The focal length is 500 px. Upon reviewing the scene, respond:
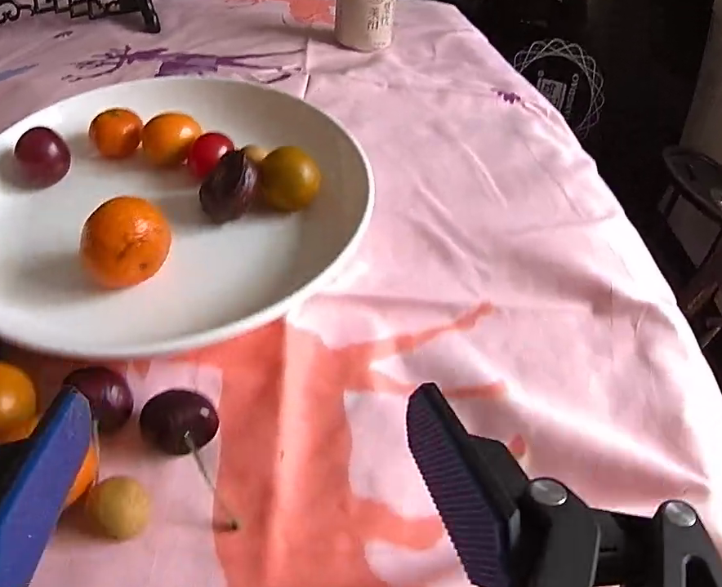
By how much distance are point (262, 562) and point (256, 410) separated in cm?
6.7

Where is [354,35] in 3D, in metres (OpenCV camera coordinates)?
(0.003, -0.278, 0.497)

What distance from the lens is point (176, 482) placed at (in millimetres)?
180

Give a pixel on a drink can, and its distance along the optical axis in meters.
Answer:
(366,8), 0.473 meters

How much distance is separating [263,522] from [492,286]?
0.172 m

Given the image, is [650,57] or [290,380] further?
[650,57]

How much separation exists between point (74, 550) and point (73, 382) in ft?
0.227

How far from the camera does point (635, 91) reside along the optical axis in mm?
1199

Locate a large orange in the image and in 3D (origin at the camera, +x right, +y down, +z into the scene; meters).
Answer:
(125,241), at (-0.104, -0.023, 0.205)

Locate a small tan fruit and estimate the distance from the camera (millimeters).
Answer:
[117,509], 150 millimeters

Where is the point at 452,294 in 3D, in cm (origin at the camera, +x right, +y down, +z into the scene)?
(4.9, 0.1, 26.8)

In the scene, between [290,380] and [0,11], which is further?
[0,11]

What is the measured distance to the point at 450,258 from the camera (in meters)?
0.285

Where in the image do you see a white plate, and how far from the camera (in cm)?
(15, 292), 21.5 cm

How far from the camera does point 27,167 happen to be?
0.258 m

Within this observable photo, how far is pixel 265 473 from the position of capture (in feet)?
0.619

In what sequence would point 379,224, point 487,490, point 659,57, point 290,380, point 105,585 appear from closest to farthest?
point 487,490
point 105,585
point 290,380
point 379,224
point 659,57

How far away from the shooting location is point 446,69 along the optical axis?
18.90 inches

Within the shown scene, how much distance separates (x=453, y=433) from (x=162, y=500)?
0.434ft

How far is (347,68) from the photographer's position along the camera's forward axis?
45.8cm

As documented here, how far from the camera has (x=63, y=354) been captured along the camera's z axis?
171 millimetres
